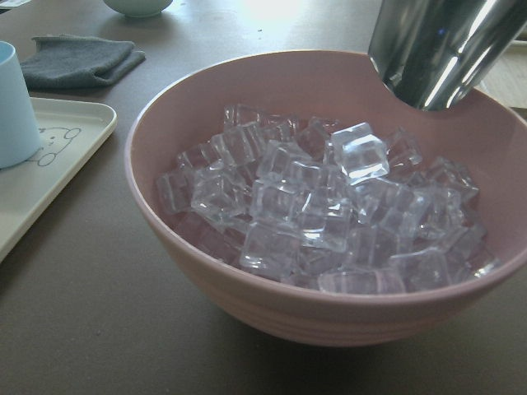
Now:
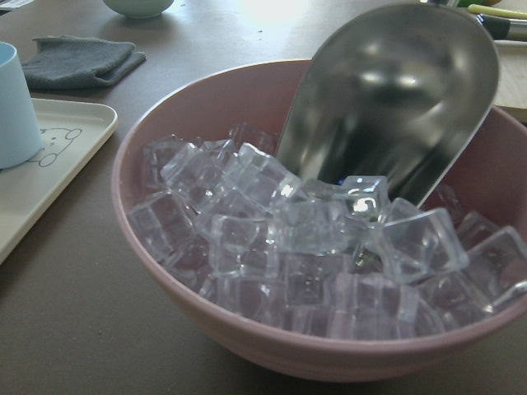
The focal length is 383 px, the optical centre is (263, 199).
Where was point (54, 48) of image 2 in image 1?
[53, 47]
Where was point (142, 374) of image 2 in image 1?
[141, 375]
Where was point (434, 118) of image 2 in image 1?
moved
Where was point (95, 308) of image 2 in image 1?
[93, 308]
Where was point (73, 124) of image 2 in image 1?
[72, 124]
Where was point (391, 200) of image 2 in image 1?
moved
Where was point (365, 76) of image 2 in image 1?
moved
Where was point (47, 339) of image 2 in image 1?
[45, 340]
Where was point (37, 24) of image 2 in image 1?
[36, 23]
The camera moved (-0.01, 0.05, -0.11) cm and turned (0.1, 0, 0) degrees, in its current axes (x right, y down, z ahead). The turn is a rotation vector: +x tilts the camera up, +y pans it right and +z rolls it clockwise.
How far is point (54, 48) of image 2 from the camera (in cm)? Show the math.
Match in image 1: (53, 47)
Lens distortion: small
Corrected for the turn = (53, 47) rotated by (-0.1, 0, 0) degrees = (53, 48)
Disparity in x = 53 - 54 = -1 px, too small to triangulate
Estimated depth ~ 50.1 cm
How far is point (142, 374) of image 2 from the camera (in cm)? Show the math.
Match in image 1: (141, 375)
Lens distortion: small
Corrected for the turn = (141, 375) rotated by (-0.1, 0, 0) degrees = (141, 376)
Disparity in y = 376 - 374 = 2 px, too small to triangulate
Estimated depth ~ 19.7 cm
